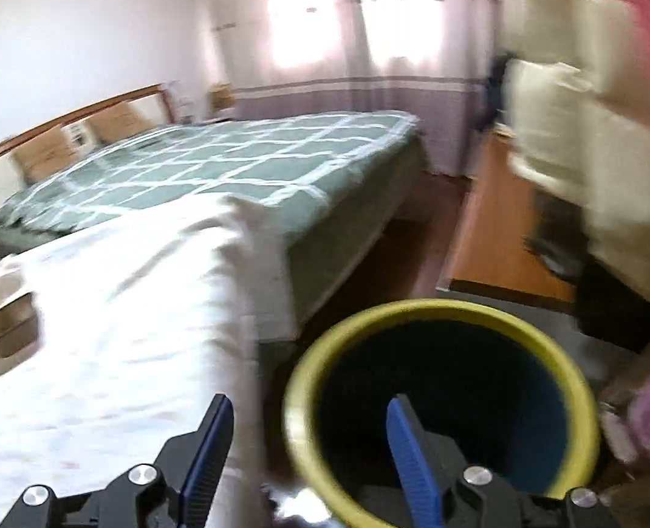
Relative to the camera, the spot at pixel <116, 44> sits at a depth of 2324 mm.
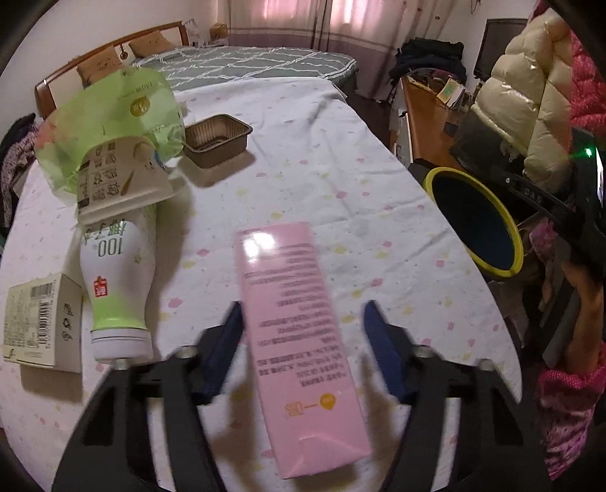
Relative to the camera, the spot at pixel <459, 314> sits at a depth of 156 mm.
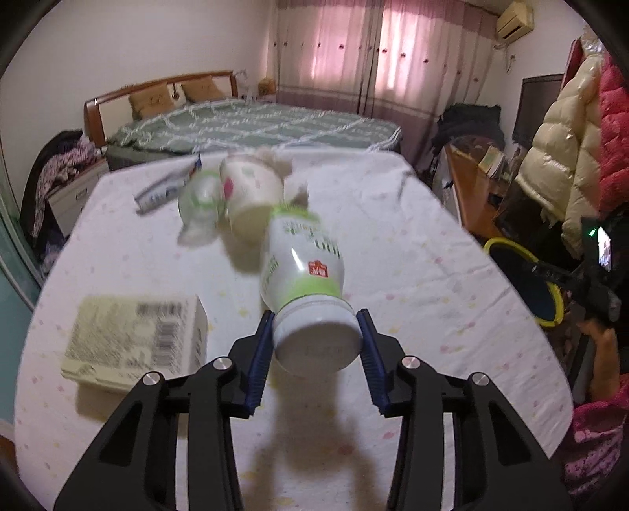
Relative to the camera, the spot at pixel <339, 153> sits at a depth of 431 mm.
